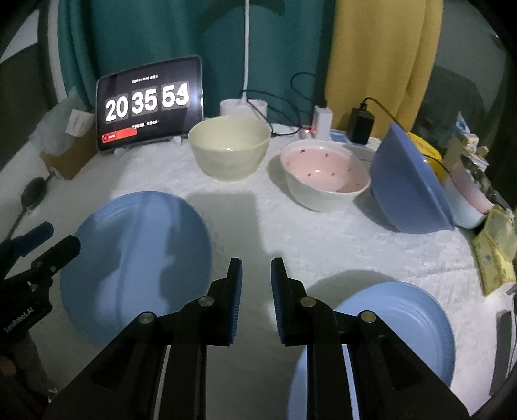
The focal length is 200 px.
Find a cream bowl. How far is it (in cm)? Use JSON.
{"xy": [230, 140], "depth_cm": 32.2}
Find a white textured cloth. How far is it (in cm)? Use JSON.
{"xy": [340, 253], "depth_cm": 21.5}
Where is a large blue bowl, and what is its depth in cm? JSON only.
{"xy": [406, 188], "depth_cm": 16.4}
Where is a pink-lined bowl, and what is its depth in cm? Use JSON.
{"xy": [325, 175], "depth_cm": 29.3}
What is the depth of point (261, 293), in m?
0.18
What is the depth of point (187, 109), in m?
0.35
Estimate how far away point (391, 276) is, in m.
0.19
